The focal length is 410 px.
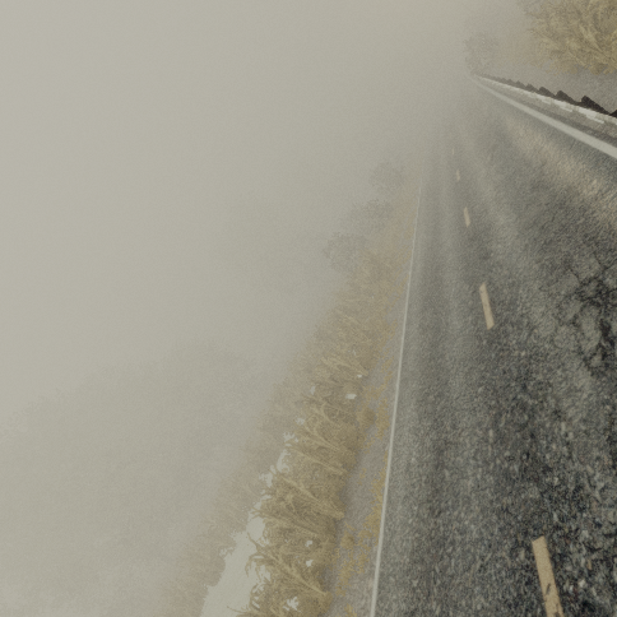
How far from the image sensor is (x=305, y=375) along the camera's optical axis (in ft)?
74.6

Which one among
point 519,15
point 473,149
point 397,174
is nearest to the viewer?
point 473,149

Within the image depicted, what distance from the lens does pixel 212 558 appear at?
20155 mm

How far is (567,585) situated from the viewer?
3801 mm

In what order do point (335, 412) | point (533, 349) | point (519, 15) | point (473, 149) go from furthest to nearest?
point (519, 15)
point (473, 149)
point (335, 412)
point (533, 349)

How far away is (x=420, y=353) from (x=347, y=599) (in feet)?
17.9

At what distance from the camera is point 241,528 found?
20.9 meters

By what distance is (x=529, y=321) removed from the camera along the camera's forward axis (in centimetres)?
658

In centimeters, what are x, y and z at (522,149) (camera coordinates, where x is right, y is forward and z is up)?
(665, 1180, 495)

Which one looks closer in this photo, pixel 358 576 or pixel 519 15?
pixel 358 576

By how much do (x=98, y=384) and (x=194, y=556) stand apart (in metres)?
26.7

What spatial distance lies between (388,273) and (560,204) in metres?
13.4

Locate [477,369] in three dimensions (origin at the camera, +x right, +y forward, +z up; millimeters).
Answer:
(3141, 7366, -1103)

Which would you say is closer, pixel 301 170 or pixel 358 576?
pixel 358 576

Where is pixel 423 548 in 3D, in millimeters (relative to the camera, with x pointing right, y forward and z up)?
(1751, 6216, -3569)

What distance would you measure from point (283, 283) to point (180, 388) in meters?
22.1

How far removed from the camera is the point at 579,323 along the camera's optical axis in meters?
5.45

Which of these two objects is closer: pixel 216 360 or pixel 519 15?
pixel 519 15

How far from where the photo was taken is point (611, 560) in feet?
11.6

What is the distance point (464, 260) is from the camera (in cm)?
1105
